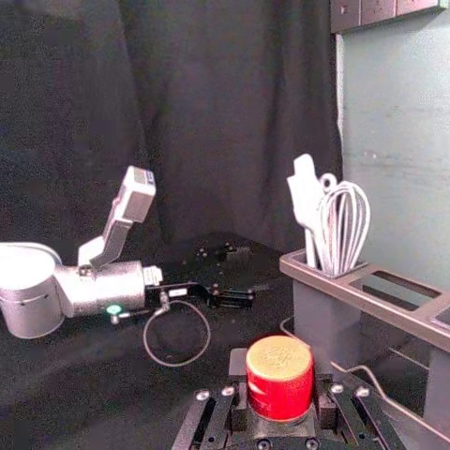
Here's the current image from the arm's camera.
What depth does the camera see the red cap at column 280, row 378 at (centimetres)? I'd estimate 13.0 cm.
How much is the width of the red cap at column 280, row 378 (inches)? Probably around 1.0 in.
